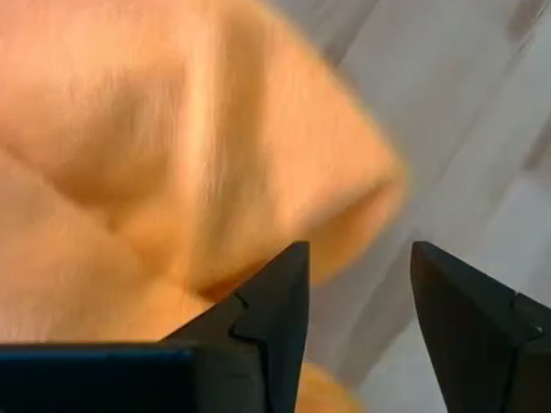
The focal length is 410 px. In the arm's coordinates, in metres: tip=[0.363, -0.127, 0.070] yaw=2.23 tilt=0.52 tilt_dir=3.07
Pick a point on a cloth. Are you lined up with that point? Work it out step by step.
Cloth: pixel (114, 152)
Where the gripper would land: (288, 238)
Error right in the image ≈ -0.071 m
Error up in the image ≈ 0.036 m
Image right, in the arm's axes = (cos(yaw), sin(yaw)) = (cos(2.23), sin(2.23)) = (-0.612, 0.790)
Image up, in the arm's axes = (-sin(yaw), cos(yaw)) = (-0.790, -0.612)
Move = error right * image right + error up * image up = -0.071 * (-0.612, 0.790) + 0.036 * (-0.790, -0.612) = (0.015, -0.078) m
New position = tip + move = (0.363, -0.127) + (0.015, -0.078) = (0.378, -0.205) m
Length of the move = sqrt(0.015^2 + (-0.078)^2) = 0.079 m
Lined up (within 0.02 m)? 0.079 >= 0.02, so no
